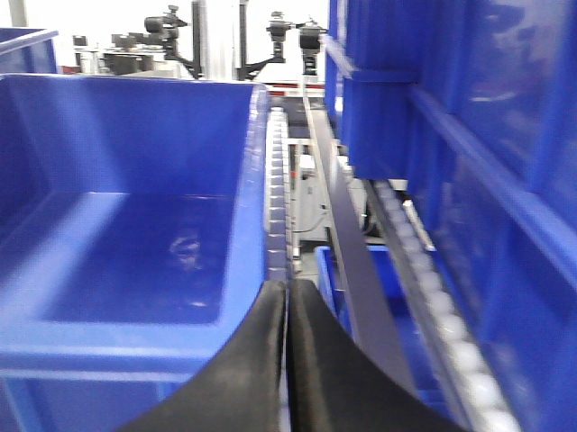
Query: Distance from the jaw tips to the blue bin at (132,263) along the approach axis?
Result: Roughly 35.5 cm
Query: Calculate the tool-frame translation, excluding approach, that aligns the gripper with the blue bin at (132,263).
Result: Left by 17.4 cm, down by 18.1 cm
